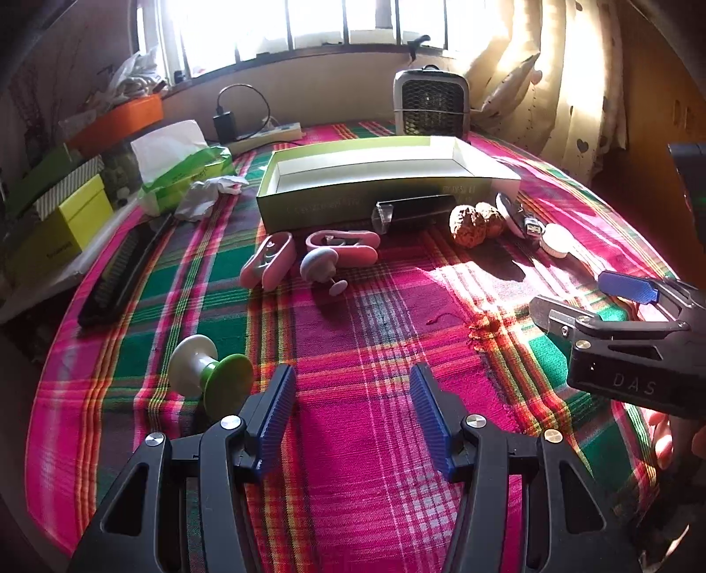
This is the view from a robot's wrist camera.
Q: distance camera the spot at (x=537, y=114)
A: approx. 53.6 cm
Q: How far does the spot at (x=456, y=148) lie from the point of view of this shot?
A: approx. 30.4 cm
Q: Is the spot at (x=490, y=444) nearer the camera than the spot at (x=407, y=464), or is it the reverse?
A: the spot at (x=490, y=444)
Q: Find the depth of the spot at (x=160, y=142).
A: approx. 24.8 cm
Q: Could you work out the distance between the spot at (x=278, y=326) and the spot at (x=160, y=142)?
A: approx. 32.1 cm
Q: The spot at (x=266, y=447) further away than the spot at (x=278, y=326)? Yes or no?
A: no
